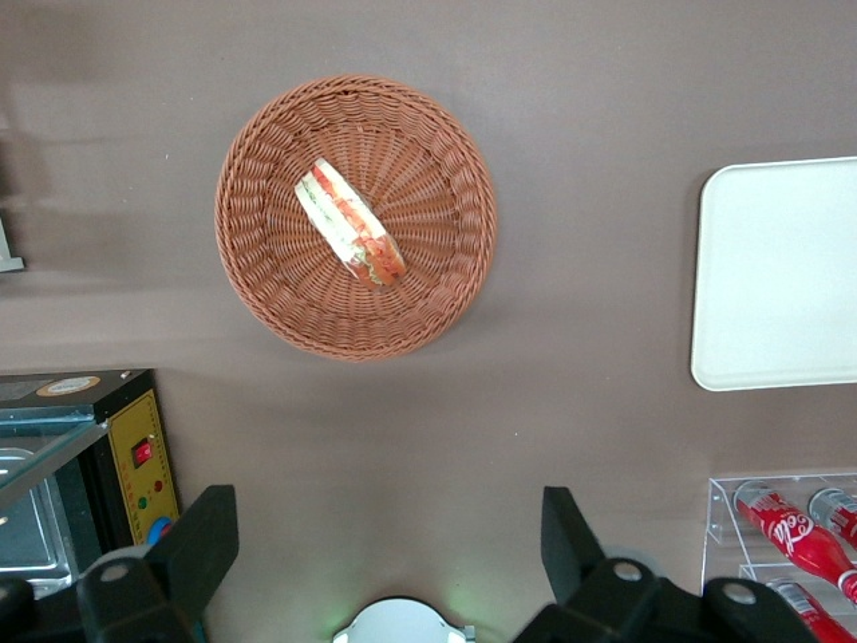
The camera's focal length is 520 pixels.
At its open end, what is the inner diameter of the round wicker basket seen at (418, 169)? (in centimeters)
About 27.3 centimetres
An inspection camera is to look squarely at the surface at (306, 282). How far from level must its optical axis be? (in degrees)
About 86 degrees
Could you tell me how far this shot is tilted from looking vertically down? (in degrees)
About 14 degrees
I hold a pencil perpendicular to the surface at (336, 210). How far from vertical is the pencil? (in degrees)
About 48 degrees
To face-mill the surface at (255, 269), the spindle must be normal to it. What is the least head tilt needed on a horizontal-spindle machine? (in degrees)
About 28 degrees
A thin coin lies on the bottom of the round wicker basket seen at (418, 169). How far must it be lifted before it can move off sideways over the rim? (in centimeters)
About 4.7 centimetres
